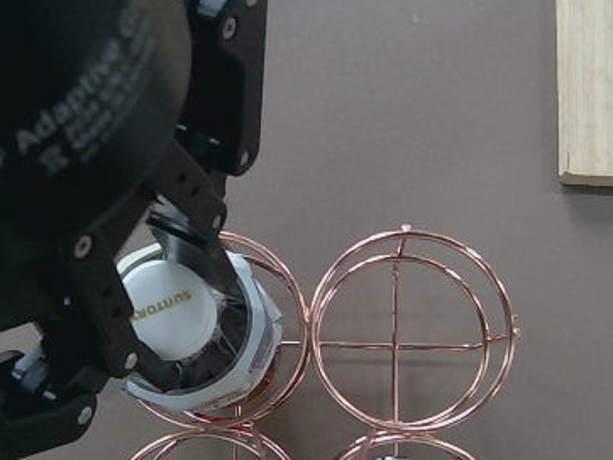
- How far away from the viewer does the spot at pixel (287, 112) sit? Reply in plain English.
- Seen from the camera, the spot at pixel (287, 112) lies at a depth of 20.1in.
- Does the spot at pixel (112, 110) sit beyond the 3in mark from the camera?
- Yes.
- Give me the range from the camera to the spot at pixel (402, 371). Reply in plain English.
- The range from the camera to the spot at pixel (402, 371) is 18.1in.
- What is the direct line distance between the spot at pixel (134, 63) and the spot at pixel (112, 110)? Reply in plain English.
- A straight line from the spot at pixel (134, 63) to the spot at pixel (112, 110) would be 0.4in long.
